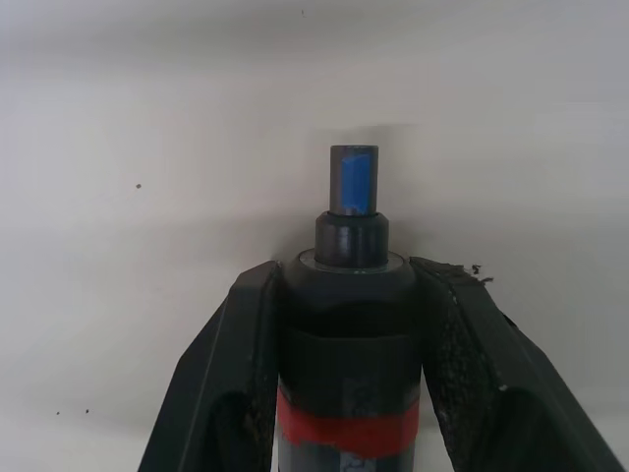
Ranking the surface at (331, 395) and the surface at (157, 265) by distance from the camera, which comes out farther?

It would be the surface at (157, 265).

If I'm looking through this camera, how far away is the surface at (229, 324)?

It's about 7 cm away.

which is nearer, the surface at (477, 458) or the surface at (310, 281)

That would be the surface at (477, 458).

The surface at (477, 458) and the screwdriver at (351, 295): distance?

I'd say 4 cm.

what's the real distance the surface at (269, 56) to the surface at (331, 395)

8 cm or so.

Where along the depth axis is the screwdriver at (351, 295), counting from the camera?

Somewhere near 8 cm.

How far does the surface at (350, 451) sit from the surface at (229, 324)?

Approximately 4 cm.

